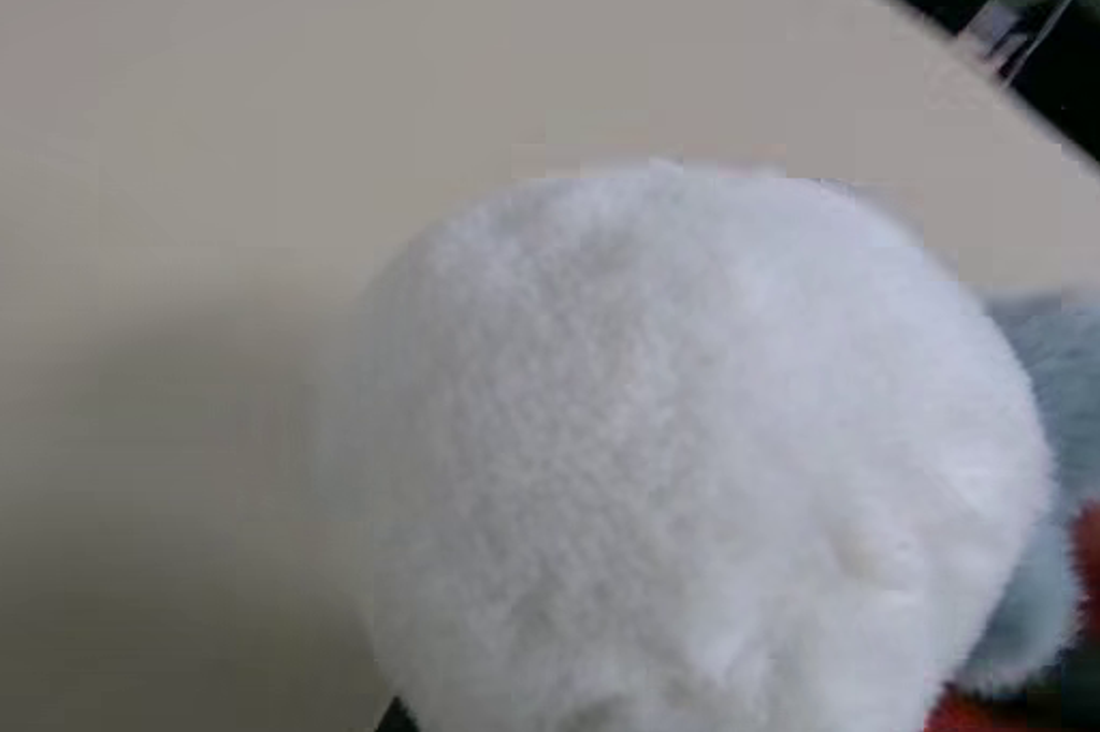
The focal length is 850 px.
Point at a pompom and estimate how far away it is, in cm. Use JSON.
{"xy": [686, 529], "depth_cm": 5.7}
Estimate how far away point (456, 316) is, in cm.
6.6
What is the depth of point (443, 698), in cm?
6.1
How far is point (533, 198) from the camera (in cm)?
7.4
